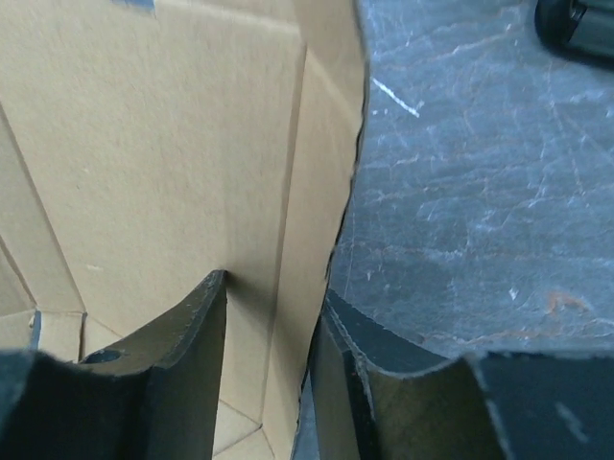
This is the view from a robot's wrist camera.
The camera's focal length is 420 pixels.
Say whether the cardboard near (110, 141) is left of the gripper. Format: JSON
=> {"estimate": true}
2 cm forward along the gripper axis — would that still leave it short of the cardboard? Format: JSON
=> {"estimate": true}
